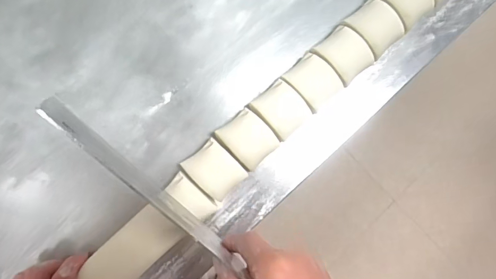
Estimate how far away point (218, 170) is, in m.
0.372
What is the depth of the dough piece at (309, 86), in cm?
39.2
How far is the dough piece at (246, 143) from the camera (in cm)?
38.9
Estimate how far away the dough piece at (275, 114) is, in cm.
39.5
